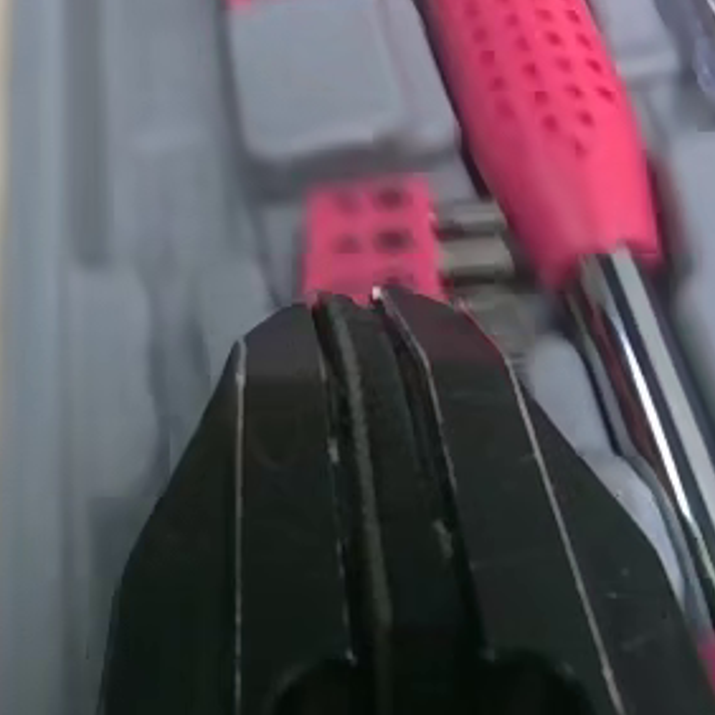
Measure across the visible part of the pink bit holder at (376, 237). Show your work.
True size ≈ 1.6 cm
Edge pixels: (305, 237), (434, 237)
Size in the image = 434 - 305 = 129 px
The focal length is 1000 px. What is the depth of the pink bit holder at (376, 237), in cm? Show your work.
Depth = focal length * true size / size in the image = 1000 * 1.6 / 129 = 12.4 cm
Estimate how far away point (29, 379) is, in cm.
11.5
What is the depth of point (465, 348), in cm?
8.2
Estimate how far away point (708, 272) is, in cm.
11.7
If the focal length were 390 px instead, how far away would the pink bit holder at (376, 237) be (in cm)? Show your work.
Depth = focal length * true size / size in the image = 390 * 1.6 / 129 = 4.8 cm
